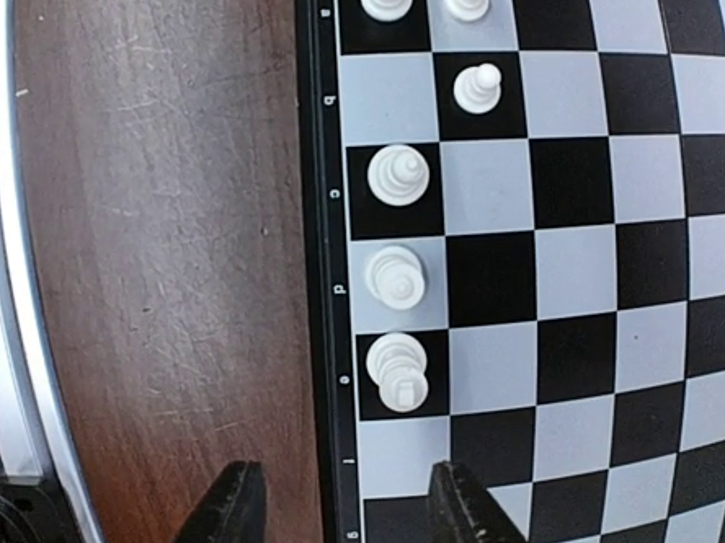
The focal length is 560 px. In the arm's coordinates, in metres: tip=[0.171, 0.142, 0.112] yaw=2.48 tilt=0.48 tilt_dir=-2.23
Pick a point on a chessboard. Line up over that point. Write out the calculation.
Chessboard: pixel (611, 248)
Spot straight below the gripper: (347, 374)
Offset right in the image ≈ 0.095 m
Offset up in the image ≈ 0.041 m
Image right, in the arm's axes = (cos(yaw), sin(yaw)) = (cos(2.48), sin(2.48)) = (-0.789, 0.614)
Image up, in the arm's axes = (-sin(yaw), cos(yaw)) = (-0.614, -0.789)
Move = offset right * image right + offset up * image up = 0.095 * (-0.789, 0.614) + 0.041 * (-0.614, -0.789) = (-0.100, 0.026) m
Target = tip + move = (0.171, 0.142) + (-0.100, 0.026) = (0.071, 0.168) m
Length of the move = sqrt((-0.100)^2 + 0.026^2) = 0.103 m
Already lined up (within 0.02 m)? 0.103 >= 0.02, so no
